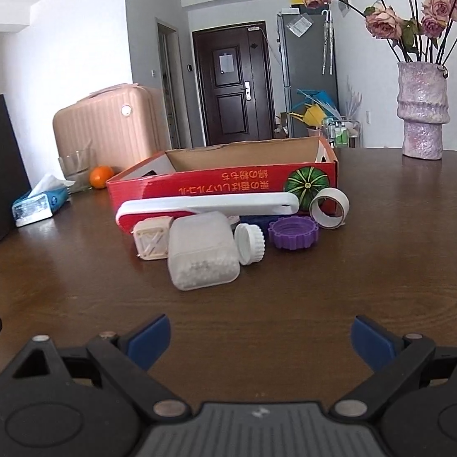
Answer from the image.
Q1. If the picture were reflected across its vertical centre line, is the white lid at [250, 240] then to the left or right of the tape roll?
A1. Right

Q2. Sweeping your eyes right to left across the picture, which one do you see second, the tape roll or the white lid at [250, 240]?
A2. The white lid

